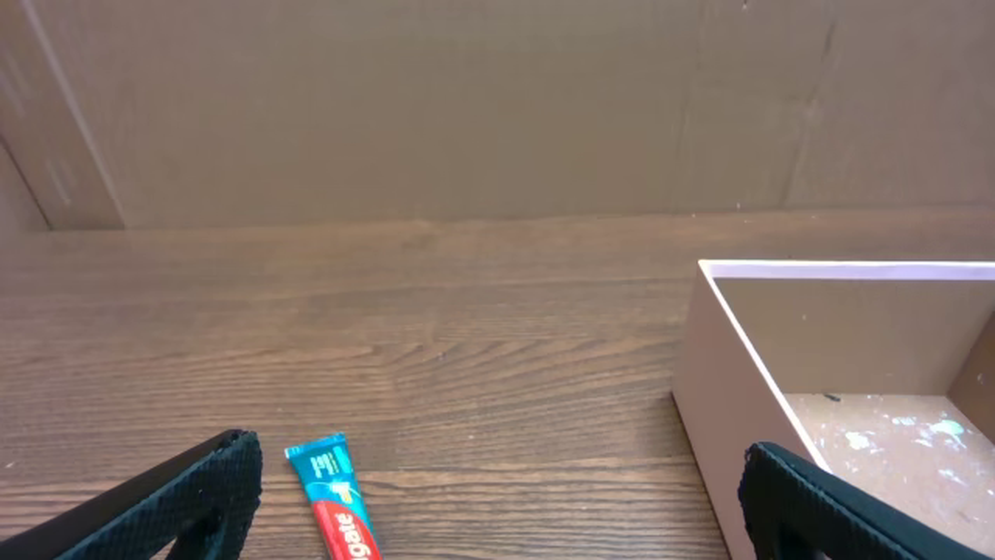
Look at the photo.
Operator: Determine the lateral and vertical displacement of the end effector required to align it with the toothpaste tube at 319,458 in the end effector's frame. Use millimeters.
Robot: 103 mm left, then 148 mm down
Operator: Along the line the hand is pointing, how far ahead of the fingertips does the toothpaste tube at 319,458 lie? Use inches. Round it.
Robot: 6 in
